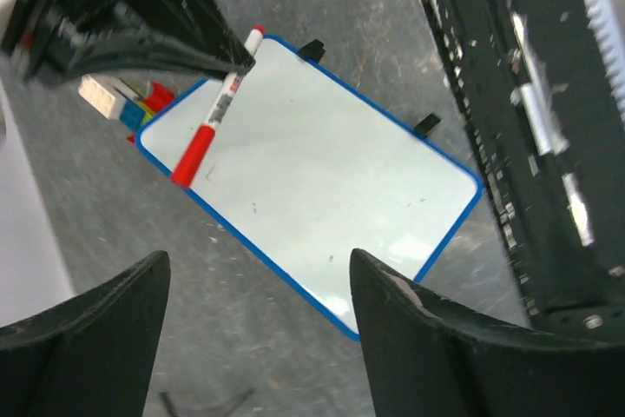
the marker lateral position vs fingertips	left 3.9 cm
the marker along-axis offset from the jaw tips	6.8 cm
